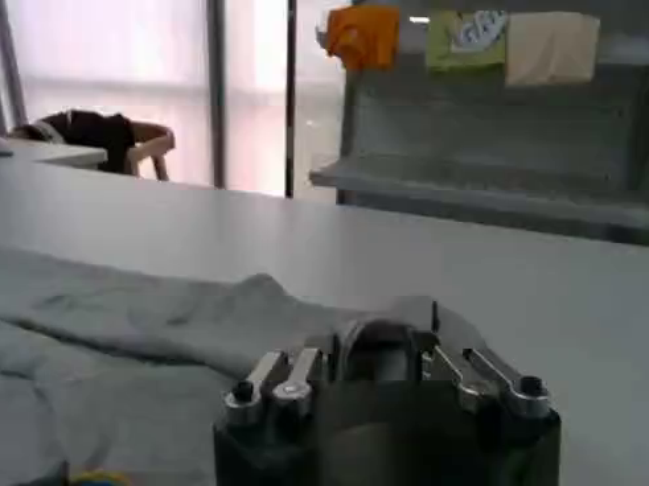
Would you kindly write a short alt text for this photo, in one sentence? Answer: A robotic gripper at work beside grey fabric on a pale tabletop.
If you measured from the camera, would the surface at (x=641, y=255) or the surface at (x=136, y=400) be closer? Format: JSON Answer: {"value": "surface at (x=136, y=400)"}
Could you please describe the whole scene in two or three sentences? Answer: A dark gripper with metal linkages is at the bottom of the view, close to a piece of grey fabric lying on a large pale table. Behind the table, an orange, a yellow-green and a beige item hang over a grey shelving unit. On the left, a wooden chair with something dark draped on it stands near bright, frosted-looking windows.
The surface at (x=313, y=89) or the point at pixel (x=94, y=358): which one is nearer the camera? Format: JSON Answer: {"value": "point at pixel (x=94, y=358)"}
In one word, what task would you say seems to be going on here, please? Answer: Folding
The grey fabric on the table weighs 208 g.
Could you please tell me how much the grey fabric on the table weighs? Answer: The grey fabric on the table weighs 208 g.
